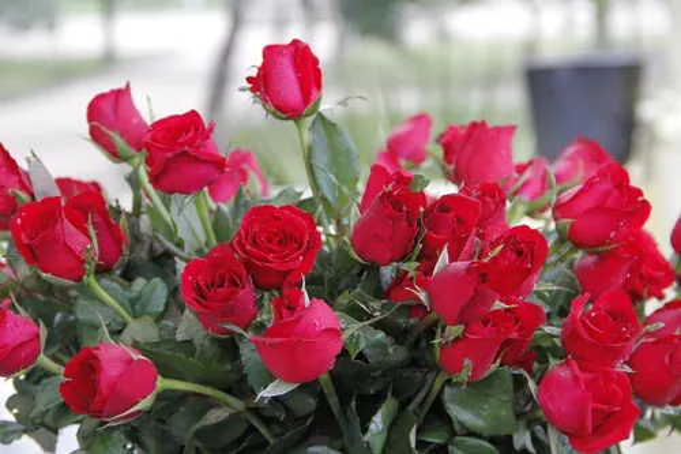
[request] I need to know which of the black container @ (584, 101) and the spot at (4, 326) is farther from the camera. Reply in plain English.
[reply] The farther one is the black container @ (584, 101).
[request] For this image, is the camera closer to the green leaf @ (333, 162) or not, when compared with the spot at (79, 32)? Reply YES or NO.
[reply] YES
[request] How far is the black container @ (584, 101) away from the green leaf @ (333, 162)? Round it. Reply in plain English.
[reply] Around 226 cm.
[request] For this image, determine the depth of the rose stem @ (311, 176). Round it. Reply in plain English.
[reply] Approximately 93 cm.
[request] Find the distance between the rose stem @ (311, 176) and the spot at (79, 32). Round it. Reply in plain English.
[reply] Looks like 238 cm.
[request] From the camera's point of view, is the spot at (661, 376) more than 40 cm away? Reply YES or NO.
[reply] YES
[request] what is distance of the spot at (181, 123) to the camera
Round it. Reply in plain English.
[reply] That's 85 cm.
